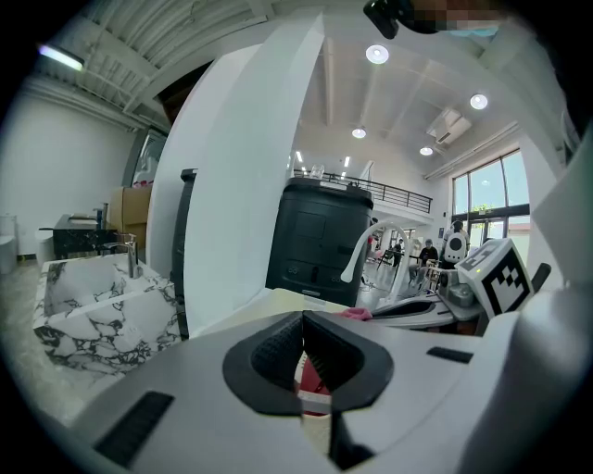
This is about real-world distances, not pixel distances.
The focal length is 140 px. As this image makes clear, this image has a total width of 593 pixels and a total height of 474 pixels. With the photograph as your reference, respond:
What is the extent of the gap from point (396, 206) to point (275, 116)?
6.109 m

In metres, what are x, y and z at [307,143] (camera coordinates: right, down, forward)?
(0.350, -4.062, 5.167)

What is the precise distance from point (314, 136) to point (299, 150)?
85.8 centimetres

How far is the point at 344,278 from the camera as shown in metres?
0.333

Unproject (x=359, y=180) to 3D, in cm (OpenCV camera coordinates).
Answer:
(248.0, -246.6, 524.5)

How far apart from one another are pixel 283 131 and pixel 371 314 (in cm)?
59.6

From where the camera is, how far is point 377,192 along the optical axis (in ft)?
16.671

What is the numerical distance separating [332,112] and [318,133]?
1014 mm

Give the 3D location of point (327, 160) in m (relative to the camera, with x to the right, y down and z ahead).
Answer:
(1.216, -3.358, 5.393)

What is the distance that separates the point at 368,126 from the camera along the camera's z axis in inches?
159.23

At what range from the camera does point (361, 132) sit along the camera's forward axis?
409.3cm

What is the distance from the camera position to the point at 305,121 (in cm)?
463.1

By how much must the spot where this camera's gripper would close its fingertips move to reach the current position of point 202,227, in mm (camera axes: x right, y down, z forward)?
(-282, -89, 242)

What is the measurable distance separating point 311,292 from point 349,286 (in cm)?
20.8

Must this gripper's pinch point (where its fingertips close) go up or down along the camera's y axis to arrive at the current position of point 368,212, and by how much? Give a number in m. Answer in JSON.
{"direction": "up", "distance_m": 0.204}

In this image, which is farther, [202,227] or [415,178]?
[415,178]

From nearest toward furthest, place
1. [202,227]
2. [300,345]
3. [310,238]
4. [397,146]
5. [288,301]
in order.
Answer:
1. [300,345]
2. [202,227]
3. [288,301]
4. [310,238]
5. [397,146]

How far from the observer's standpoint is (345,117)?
4.031 m

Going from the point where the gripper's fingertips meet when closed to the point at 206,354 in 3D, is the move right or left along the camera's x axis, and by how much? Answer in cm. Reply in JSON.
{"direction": "left", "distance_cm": 5.0}

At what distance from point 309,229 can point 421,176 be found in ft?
22.389

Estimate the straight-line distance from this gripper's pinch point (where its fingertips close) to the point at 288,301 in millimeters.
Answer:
339

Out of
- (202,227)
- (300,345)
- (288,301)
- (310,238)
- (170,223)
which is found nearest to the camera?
(300,345)

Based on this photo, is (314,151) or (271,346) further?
(314,151)

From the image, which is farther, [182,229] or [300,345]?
[182,229]

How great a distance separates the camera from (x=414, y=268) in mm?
2727

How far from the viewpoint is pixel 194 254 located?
0.357 m

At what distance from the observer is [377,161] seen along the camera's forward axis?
15.764 feet
